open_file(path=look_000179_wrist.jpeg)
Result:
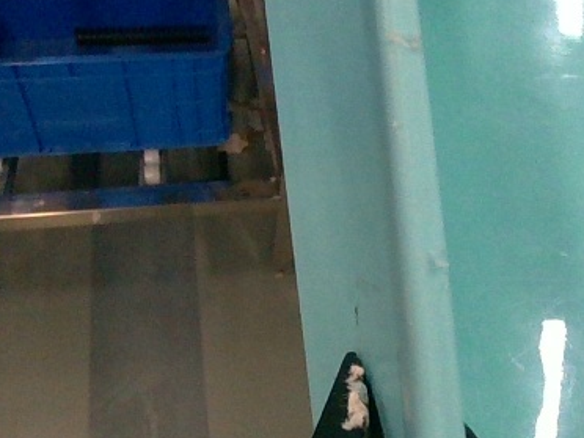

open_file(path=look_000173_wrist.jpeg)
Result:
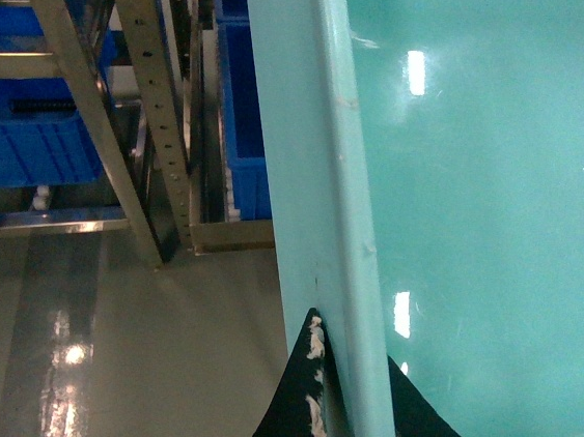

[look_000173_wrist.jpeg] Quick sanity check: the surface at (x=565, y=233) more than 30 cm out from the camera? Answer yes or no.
No.
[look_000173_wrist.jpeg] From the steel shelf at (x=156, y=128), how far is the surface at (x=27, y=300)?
71.0 cm.
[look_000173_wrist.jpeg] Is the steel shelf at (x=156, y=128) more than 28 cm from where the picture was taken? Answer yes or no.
Yes.
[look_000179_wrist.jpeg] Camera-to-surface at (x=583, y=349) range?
16.2 cm.
